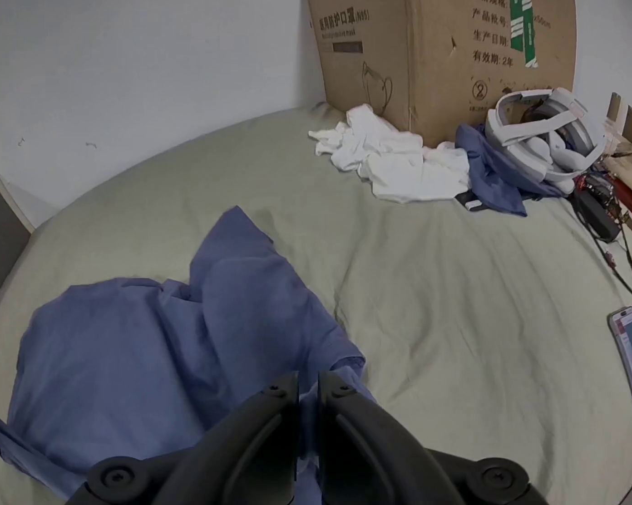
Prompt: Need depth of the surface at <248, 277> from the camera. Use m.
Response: 0.236 metres

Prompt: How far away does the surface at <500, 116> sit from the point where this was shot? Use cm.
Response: 33.7 centimetres

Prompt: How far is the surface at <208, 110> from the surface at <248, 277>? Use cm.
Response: 84.5 centimetres

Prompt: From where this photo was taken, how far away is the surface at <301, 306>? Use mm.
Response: 228 millimetres

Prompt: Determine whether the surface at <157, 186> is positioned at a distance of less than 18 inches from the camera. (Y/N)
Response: N

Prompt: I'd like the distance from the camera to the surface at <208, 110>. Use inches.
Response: 31.3 inches

